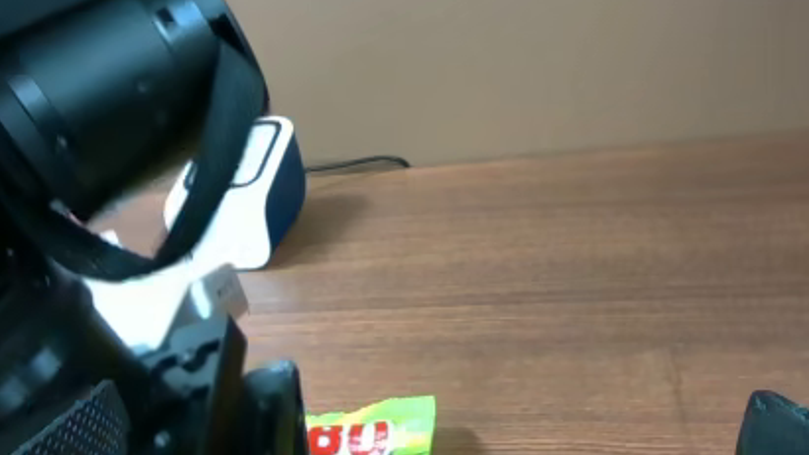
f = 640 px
Please tell me how far I should go up or down in the tool frame to center on the bag seen at column 380, row 444. Give it in millimetres. Number only. Positive means down. Answer: +165
In the left-right direction, how far is the bag seen at column 380, row 444 from the fingers? Give it in millimetres. Number only. Count right as positive. Answer: -25
In the direction the gripper is pointing, how far off is the bag seen at column 380, row 444? Give it in millimetres. Number only. Answer: 151
